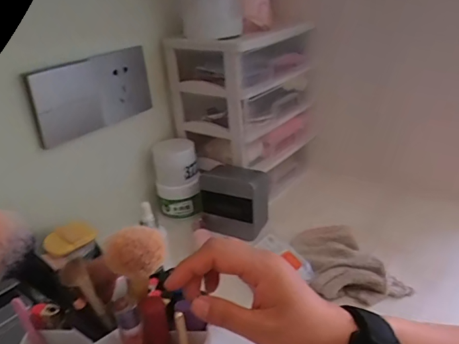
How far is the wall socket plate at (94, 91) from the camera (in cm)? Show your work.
Opposite edges: (32, 112), (148, 82)
True span ~ 14.8 cm
Span in the image = sqrt((148 - 32)**2 + (112 - 82)**2) = 120 px
Focal length ~ 410 px
Depth = focal length * true span / span in the image = 410 * 14.8 / 120 = 50.6 cm
